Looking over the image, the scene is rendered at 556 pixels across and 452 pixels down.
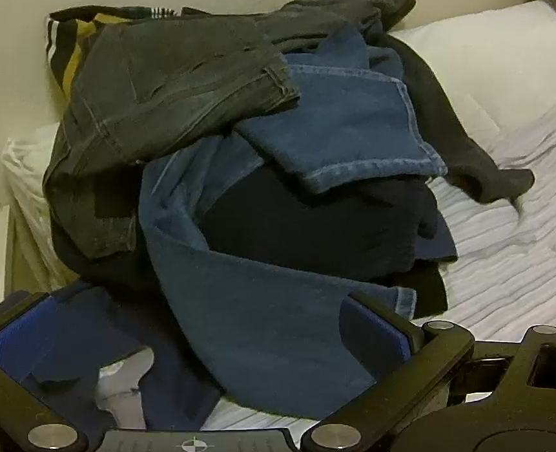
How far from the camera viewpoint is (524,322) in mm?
522

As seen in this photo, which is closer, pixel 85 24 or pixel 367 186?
pixel 367 186

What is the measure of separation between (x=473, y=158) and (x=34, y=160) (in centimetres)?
66.7

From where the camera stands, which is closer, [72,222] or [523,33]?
[72,222]

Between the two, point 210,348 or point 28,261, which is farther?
point 28,261

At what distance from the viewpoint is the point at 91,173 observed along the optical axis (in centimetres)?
47.9

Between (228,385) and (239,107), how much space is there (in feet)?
0.90

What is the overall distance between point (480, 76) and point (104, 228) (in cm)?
72.8

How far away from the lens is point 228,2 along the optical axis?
75.0cm

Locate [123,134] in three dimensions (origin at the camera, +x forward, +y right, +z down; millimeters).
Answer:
(465, -155, -93)

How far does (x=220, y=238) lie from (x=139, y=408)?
0.19 meters

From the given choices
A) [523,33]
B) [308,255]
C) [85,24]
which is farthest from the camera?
[523,33]

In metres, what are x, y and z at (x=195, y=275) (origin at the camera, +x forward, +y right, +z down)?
(0.443, -0.075, 0.046)

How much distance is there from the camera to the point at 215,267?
438 millimetres

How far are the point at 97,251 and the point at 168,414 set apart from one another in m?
0.20

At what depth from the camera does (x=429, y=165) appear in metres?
0.48

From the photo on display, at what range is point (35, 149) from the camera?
27.41 inches

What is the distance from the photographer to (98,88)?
47.9cm

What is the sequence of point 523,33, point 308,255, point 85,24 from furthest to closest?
point 523,33 > point 85,24 > point 308,255

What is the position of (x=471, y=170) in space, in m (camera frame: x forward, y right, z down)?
(0.652, 0.281, -0.073)

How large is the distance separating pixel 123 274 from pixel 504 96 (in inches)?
29.80

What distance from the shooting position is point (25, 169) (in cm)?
67.1

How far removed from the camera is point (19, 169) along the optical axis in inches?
26.67
